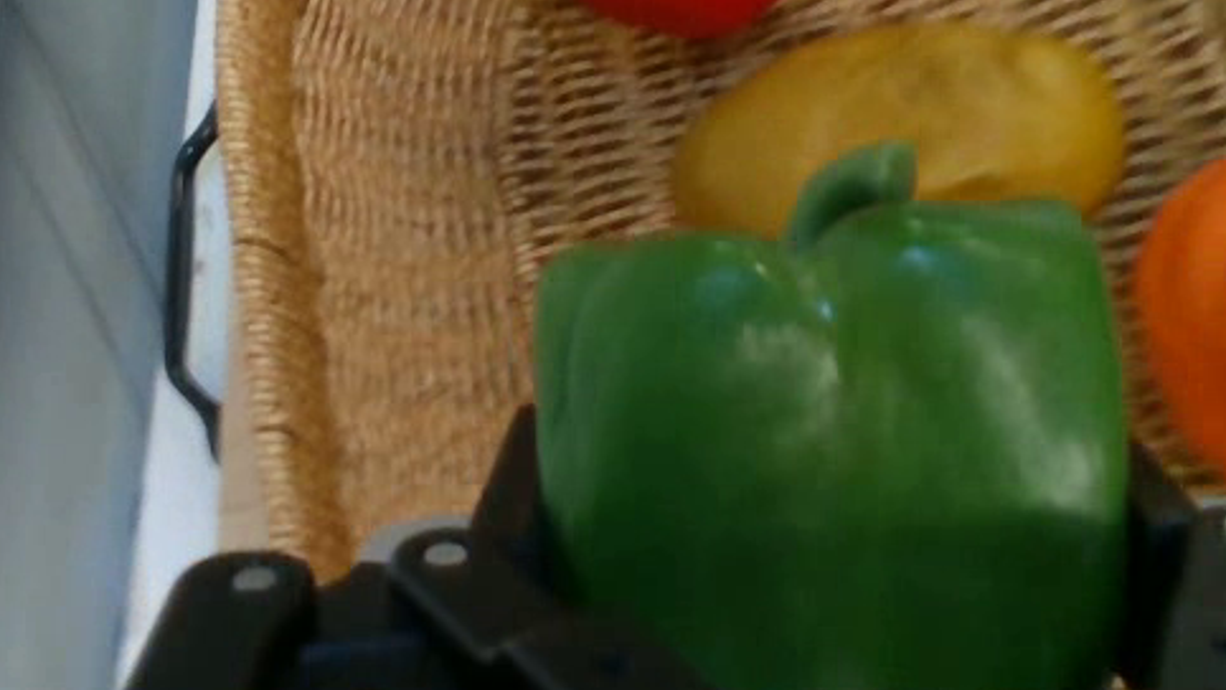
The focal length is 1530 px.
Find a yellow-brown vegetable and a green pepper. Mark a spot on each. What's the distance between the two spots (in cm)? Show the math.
Yellow-brown vegetable: at (1011, 112), depth ≈ 30.6 cm
Green pepper: at (836, 442), depth ≈ 14.3 cm
Gap in the image plane ≈ 8.0 cm
Depth gap = 30.6 − 14.3 = 16.3 cm
Straight-line distance = √(gap in the image plane² + depth gap²) = √(8.0² + 16.3²) = 18.2 cm
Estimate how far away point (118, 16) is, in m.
0.79
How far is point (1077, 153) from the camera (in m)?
0.31
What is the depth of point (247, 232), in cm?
33.9
